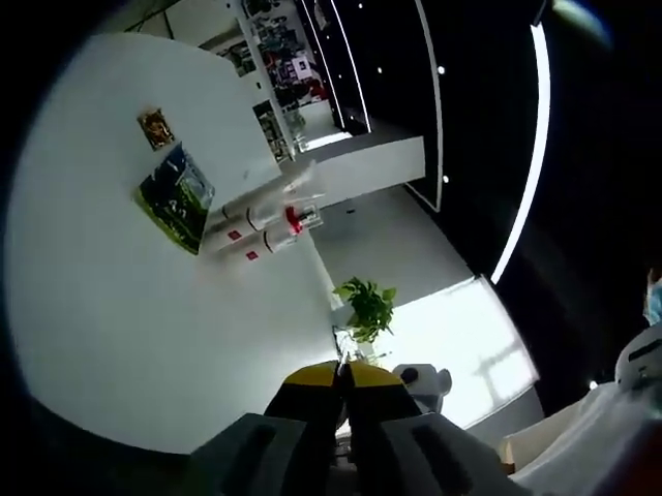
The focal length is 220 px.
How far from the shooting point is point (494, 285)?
2.405m

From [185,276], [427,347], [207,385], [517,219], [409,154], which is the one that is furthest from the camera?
[409,154]

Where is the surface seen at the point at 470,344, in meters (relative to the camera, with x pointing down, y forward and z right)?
(0.977, 2.123, 1.519)

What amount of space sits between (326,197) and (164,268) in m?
2.942

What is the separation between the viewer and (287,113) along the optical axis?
3266mm

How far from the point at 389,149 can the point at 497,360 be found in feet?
9.831

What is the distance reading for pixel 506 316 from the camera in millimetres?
2173

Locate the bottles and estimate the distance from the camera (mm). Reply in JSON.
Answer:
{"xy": [264, 222], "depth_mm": 264}

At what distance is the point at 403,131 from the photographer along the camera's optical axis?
269.0cm

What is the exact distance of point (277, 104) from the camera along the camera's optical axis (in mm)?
2270

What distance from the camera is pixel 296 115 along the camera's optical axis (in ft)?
12.175

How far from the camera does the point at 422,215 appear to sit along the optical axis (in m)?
3.424

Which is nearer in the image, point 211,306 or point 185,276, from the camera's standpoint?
point 185,276

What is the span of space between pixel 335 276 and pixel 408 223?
4.737ft

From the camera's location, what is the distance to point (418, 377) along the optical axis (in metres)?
0.224

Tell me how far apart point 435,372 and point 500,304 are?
2.879 m

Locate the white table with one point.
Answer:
[124, 310]

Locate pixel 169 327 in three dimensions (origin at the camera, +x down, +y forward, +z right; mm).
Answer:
(63, 155, -165)

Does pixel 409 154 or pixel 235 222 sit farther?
pixel 409 154
